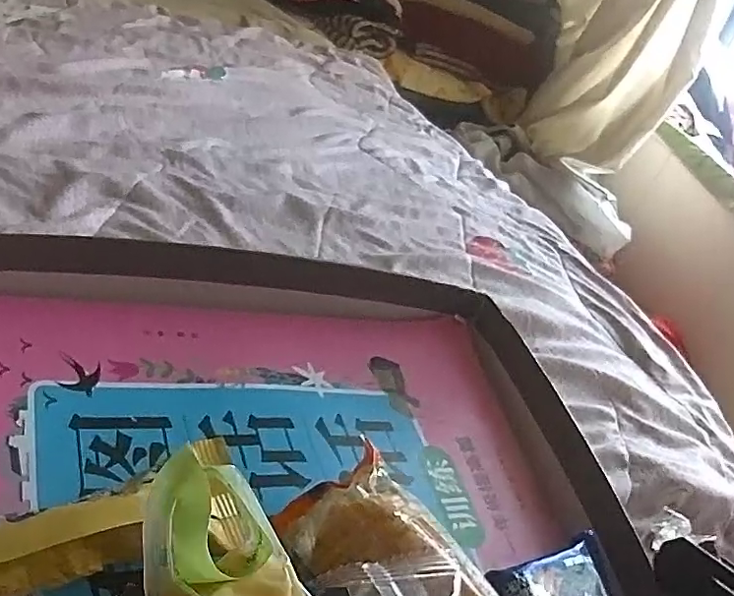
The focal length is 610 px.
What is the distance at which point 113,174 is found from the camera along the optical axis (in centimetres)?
35.8

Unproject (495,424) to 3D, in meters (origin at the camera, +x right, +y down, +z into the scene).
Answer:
(0.066, 0.061, 0.299)

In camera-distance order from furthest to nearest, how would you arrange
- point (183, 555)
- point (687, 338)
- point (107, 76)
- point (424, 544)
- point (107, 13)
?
1. point (687, 338)
2. point (107, 13)
3. point (107, 76)
4. point (424, 544)
5. point (183, 555)

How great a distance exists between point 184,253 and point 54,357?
2.97 inches

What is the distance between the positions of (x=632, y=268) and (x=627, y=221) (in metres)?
0.146

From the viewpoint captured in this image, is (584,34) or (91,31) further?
(584,34)

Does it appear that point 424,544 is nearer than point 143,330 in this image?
Yes

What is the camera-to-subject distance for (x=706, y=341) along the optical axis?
5.068 feet

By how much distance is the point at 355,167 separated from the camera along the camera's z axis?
559 millimetres

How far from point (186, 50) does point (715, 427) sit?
2.234 ft

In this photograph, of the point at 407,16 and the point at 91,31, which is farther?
the point at 407,16

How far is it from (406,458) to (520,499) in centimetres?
6.2

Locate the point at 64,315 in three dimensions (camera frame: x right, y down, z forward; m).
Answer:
(-0.124, 0.003, 0.231)

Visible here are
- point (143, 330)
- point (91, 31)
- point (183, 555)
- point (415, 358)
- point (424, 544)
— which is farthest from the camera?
point (91, 31)

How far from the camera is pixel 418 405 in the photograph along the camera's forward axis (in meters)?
0.286

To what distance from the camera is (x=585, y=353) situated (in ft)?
1.401

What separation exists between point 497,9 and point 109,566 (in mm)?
1953

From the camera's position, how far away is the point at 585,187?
57.62 inches

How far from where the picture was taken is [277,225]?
0.391m

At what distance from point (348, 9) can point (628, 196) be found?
38.20 inches

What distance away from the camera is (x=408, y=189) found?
22.01 inches

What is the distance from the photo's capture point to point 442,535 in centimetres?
19.3

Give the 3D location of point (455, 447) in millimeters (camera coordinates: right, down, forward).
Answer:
(42, 67, 276)
